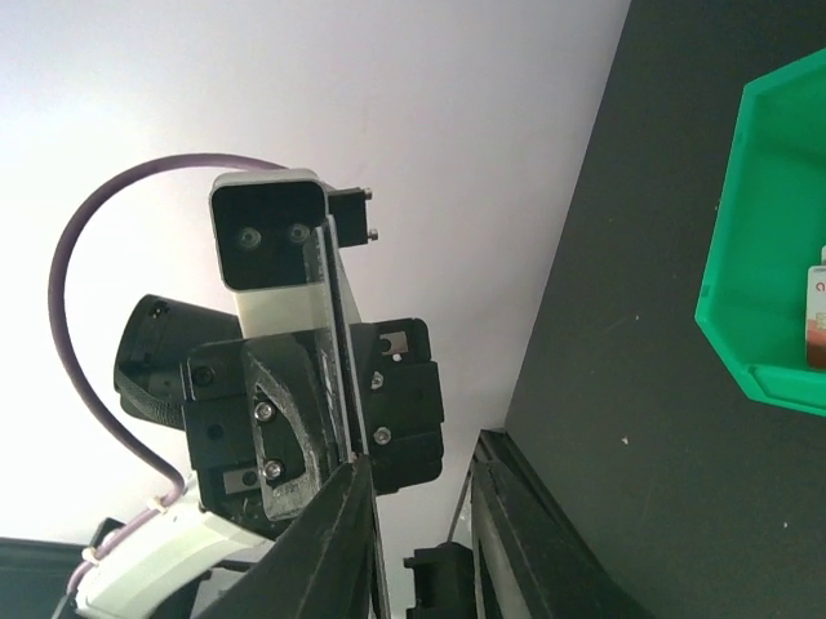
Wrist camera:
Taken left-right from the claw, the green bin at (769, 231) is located 201 mm right.
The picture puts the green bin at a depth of 287 mm.
